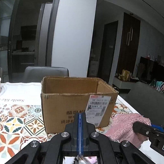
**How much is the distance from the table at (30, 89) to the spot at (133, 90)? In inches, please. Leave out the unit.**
27.0

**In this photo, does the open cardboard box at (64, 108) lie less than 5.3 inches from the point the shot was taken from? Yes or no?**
No

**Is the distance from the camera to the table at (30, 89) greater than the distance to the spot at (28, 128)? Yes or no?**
Yes

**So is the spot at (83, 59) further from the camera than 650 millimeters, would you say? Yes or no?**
Yes

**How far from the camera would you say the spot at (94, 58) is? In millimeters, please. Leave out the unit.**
3844

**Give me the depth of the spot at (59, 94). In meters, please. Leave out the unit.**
0.240

